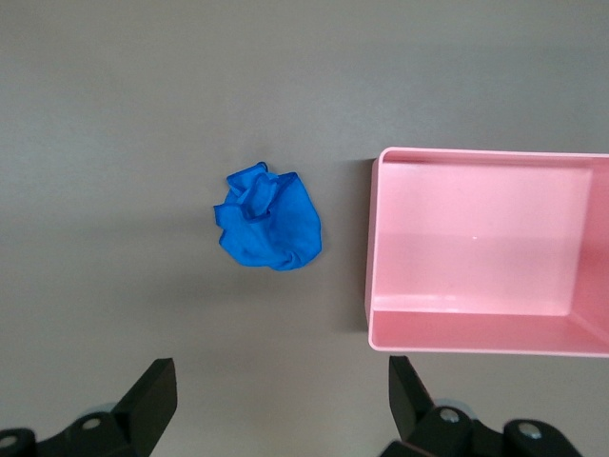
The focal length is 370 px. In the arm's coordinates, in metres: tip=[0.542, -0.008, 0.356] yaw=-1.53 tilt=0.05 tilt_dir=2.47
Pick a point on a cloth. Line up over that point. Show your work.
Cloth: at (267, 216)
Where the gripper would land: (305, 233)
Offset right in the picture ≈ -0.050 m
Offset up in the picture ≈ 0.025 m
Picture right, in the arm's axes = (cos(yaw), sin(yaw)) = (cos(-1.53), sin(-1.53)) = (0.041, -0.999)
Picture up, in the arm's axes = (-sin(yaw), cos(yaw)) = (0.999, 0.041)
Move = offset right * picture right + offset up * picture up = -0.050 * (0.041, -0.999) + 0.025 * (0.999, 0.041) = (0.023, 0.051) m
Goal = tip + move = (0.542, -0.008) + (0.023, 0.051) = (0.565, 0.043) m
Length of the move = sqrt(0.023^2 + 0.051^2) = 0.056 m
Already lined up (within 0.02 m)? 0.056 >= 0.02, so no
